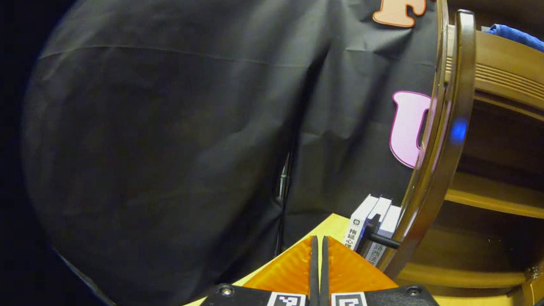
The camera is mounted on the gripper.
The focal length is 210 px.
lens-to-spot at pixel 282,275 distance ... 9.0 cm
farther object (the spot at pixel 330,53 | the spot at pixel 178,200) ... the spot at pixel 330,53
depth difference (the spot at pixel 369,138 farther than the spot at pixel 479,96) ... 49.6 cm
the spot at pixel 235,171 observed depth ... 57.6 cm
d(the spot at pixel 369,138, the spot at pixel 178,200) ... 67.3 cm
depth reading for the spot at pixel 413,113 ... 57.3 cm
